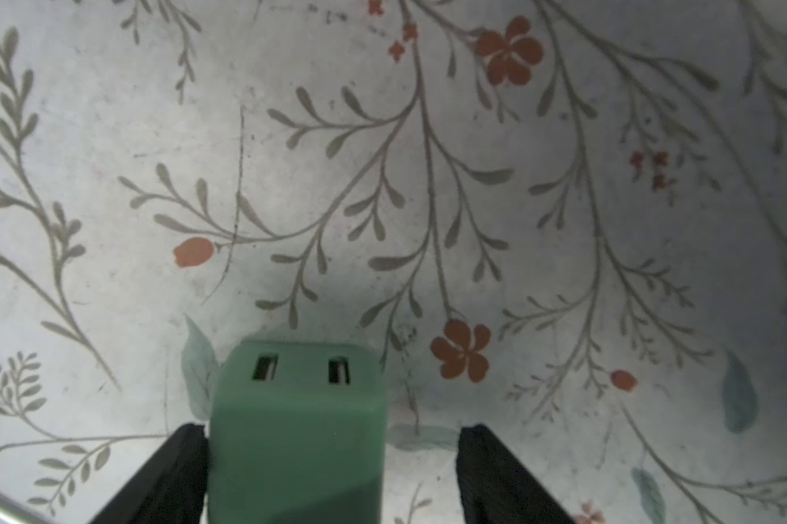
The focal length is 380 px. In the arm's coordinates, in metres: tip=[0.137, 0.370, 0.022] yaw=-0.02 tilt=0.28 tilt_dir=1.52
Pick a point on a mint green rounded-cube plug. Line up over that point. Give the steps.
Mint green rounded-cube plug: pixel (299, 409)
Spot straight below the gripper: (344, 447)
Error right in the picture ~ -0.010 m
Error up in the picture ~ 0.016 m
Picture right, in the arm's axes = (cos(yaw), sin(yaw)) = (cos(-0.02), sin(-0.02)) = (1.000, -0.020)
Picture up, in the arm's axes = (-sin(yaw), cos(yaw)) = (0.020, 1.000)
Move = error right * picture right + error up * picture up = -0.010 * (1.000, -0.020) + 0.016 * (0.020, 1.000) = (-0.010, 0.016) m
Target = tip + move = (0.137, 0.370) + (-0.010, 0.016) = (0.127, 0.386) m
Distance to move = sqrt((-0.010)**2 + 0.016**2) = 0.019 m
Lined up to begin with (within 0.02 m)? 0.019 < 0.02, so yes
